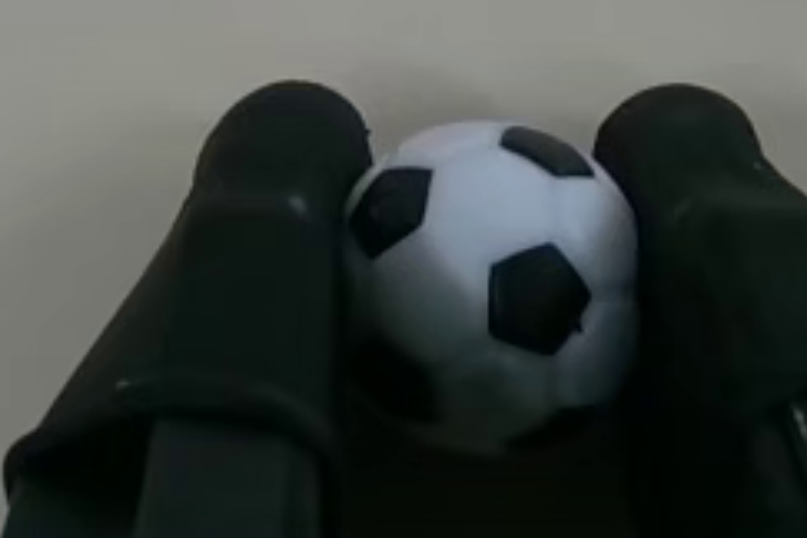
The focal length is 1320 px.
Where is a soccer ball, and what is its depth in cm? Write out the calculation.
Location: (493, 280)
Endpoints: (491, 124), (491, 453)
Size in the image = 453 - 124 = 329 px
True size: about 2.0 cm
Distance = focal length * true size / size in the image = 1320 * 2.0 / 329 = 8.0 cm
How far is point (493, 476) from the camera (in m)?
0.090
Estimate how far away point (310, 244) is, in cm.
7.1
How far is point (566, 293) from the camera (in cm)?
7.5
